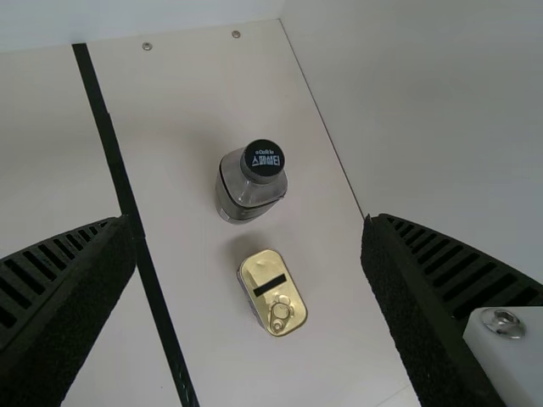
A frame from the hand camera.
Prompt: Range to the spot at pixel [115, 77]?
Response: I'd estimate 46.4cm.

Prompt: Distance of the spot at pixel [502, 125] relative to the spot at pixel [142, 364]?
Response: Just about 44.4cm.

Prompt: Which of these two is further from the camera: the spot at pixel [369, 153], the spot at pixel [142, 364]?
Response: the spot at pixel [369, 153]

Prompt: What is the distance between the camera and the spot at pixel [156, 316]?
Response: About 39.9cm from the camera.

